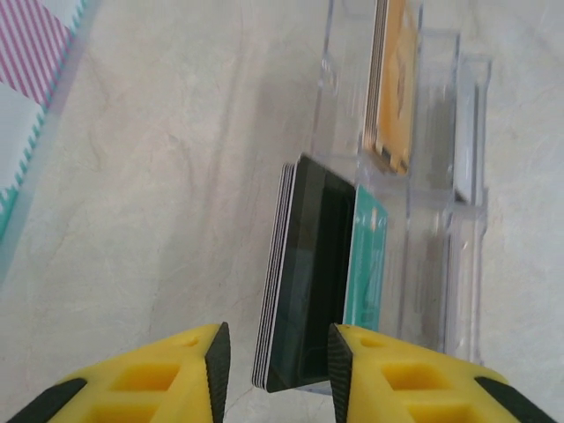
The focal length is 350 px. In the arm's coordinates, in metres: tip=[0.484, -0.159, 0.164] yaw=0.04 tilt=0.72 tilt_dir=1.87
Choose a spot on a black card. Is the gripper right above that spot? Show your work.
Black card: pixel (303, 282)
Spot straight below the gripper: (302, 330)
Error right in the picture ≈ 0.002 m
Error up in the picture ≈ 0.018 m
Picture right, in the arm's axes = (cos(yaw), sin(yaw)) = (cos(0.04), sin(0.04)) = (0.999, 0.040)
Picture up, in the arm's axes = (-sin(yaw), cos(yaw)) = (-0.040, 0.999)
Move = error right × picture right + error up × picture up = 0.002 × (0.999, 0.040) + 0.018 × (-0.040, 0.999) = (0.001, 0.018) m
New position = tip + move = (0.484, -0.159) + (0.001, 0.018) = (0.485, -0.141) m
Distance to move = √(0.001² + 0.018²) = 0.018 m
Lined up (within 0.02 m)? 0.018 < 0.02, so yes
